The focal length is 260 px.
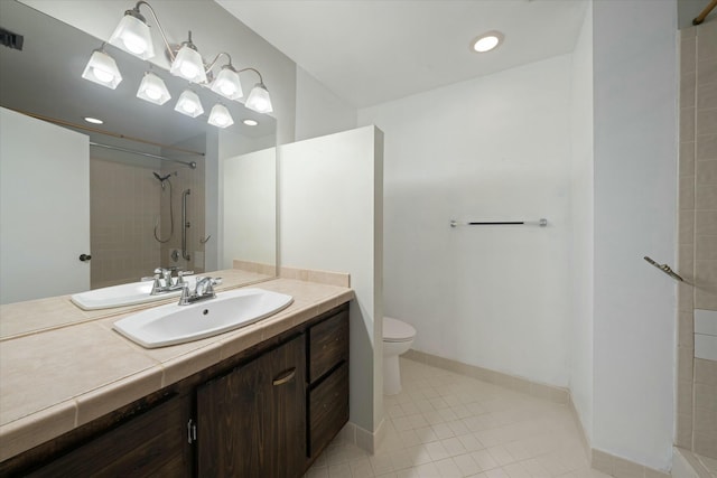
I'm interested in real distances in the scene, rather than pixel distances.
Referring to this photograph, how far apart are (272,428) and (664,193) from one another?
1.86 meters

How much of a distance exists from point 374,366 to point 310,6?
1.91m

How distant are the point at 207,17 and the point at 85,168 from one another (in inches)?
38.4

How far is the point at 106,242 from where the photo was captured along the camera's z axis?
995 millimetres

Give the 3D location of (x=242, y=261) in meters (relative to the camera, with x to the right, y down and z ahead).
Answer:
(-0.69, 0.13, 1.58)

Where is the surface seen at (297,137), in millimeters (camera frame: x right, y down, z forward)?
(-426, -711, 1838)

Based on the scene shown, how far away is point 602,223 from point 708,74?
26.5 inches

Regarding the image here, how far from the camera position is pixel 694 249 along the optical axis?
1.09 m

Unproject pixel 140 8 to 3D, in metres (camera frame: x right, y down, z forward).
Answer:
(-0.93, -0.98, 1.12)

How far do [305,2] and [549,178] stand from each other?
1.79m

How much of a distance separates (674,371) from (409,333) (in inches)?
47.9

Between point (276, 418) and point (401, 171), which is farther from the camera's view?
point (401, 171)

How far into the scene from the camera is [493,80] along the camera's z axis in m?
1.92

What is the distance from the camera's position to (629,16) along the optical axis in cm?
119

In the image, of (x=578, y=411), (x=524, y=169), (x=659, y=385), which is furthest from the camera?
(x=524, y=169)

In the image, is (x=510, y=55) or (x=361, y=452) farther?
(x=510, y=55)

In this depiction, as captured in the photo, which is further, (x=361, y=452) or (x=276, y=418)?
(x=361, y=452)

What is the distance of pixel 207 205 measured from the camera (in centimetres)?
137

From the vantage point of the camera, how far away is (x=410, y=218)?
7.47ft

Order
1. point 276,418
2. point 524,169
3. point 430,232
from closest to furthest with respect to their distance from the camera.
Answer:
point 276,418
point 524,169
point 430,232

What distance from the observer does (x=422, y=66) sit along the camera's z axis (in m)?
1.85

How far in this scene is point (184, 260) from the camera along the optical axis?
126cm

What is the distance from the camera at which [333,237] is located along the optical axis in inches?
57.5
